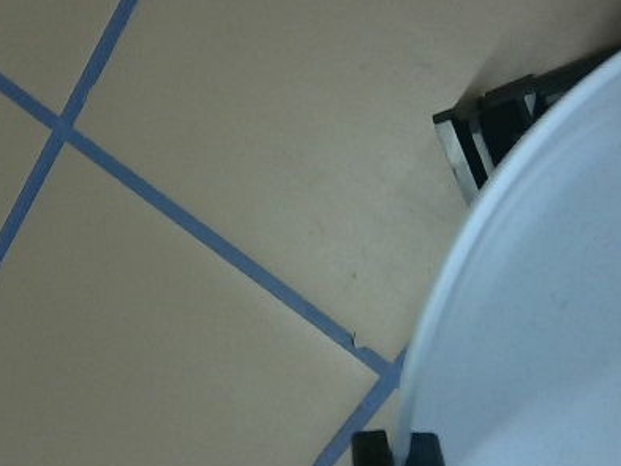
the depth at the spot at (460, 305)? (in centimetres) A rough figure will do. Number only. 17
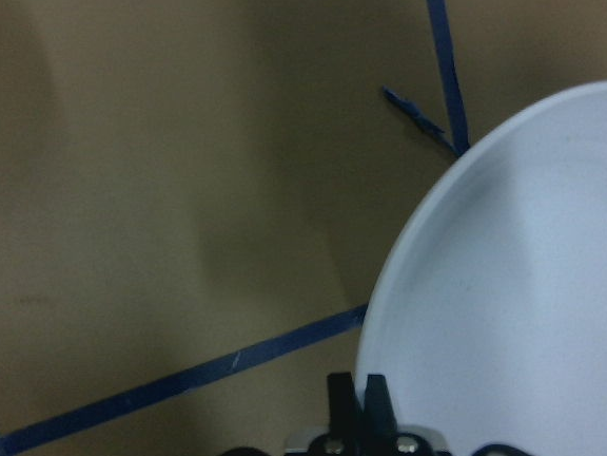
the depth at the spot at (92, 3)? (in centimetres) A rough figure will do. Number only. 20
